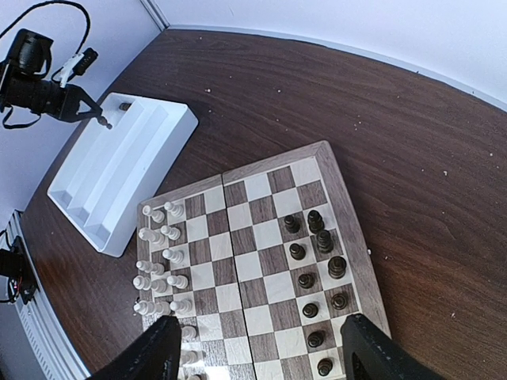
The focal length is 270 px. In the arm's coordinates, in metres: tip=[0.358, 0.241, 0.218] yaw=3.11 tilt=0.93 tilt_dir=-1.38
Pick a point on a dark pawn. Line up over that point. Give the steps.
Dark pawn: pixel (291, 223)
Spot straight below the gripper: (313, 321)
Offset right in the picture ≈ -0.015 m
Offset up in the picture ≈ 0.104 m
Picture right, in the arm's axes = (cos(yaw), sin(yaw)) = (cos(3.11), sin(3.11)) = (-1.000, 0.032)
Picture up, in the arm's axes = (-sin(yaw), cos(yaw)) = (-0.032, -1.000)
Move = offset right * picture right + offset up * picture up = -0.015 * (-1.000, 0.032) + 0.104 * (-0.032, -1.000) = (0.012, -0.104) m
Goal = tip + move = (0.358, 0.241) + (0.012, -0.104) = (0.370, 0.137) m
Distance to move = sqrt(0.012^2 + (-0.104)^2) = 0.105 m
Lined up before moving (within 0.02 m)? 0.105 >= 0.02, so no
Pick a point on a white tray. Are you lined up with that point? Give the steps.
White tray: pixel (131, 153)
Spot straight below the gripper: (313, 321)
Offset right in the picture ≈ -0.285 m
Offset up in the picture ≈ 0.263 m
Picture right, in the arm's axes = (cos(yaw), sin(yaw)) = (cos(3.11), sin(3.11)) = (-1.000, 0.032)
Picture up, in the arm's axes = (-sin(yaw), cos(yaw)) = (-0.032, -1.000)
Move = offset right * picture right + offset up * picture up = -0.285 * (-1.000, 0.032) + 0.263 * (-0.032, -1.000) = (0.277, -0.272) m
Goal = tip + move = (0.358, 0.241) + (0.277, -0.272) = (0.635, -0.031) m
Distance to move = sqrt(0.277^2 + (-0.272)^2) = 0.388 m
Lined up (within 0.02 m)? 0.388 >= 0.02, so no
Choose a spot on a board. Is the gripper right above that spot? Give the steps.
Board: pixel (243, 290)
Spot straight below the gripper: (313, 321)
Offset right in the picture ≈ -0.074 m
Offset up in the picture ≈ 0.037 m
Picture right, in the arm's axes = (cos(yaw), sin(yaw)) = (cos(3.11), sin(3.11)) = (-1.000, 0.032)
Picture up, in the arm's axes = (-sin(yaw), cos(yaw)) = (-0.032, -1.000)
Move = offset right * picture right + offset up * picture up = -0.074 * (-1.000, 0.032) + 0.037 * (-0.032, -1.000) = (0.073, -0.039) m
Goal = tip + move = (0.358, 0.241) + (0.073, -0.039) = (0.431, 0.202) m
Distance to move = sqrt(0.073^2 + (-0.039)^2) = 0.083 m
Lined up (within 0.02 m)? 0.083 >= 0.02, so no
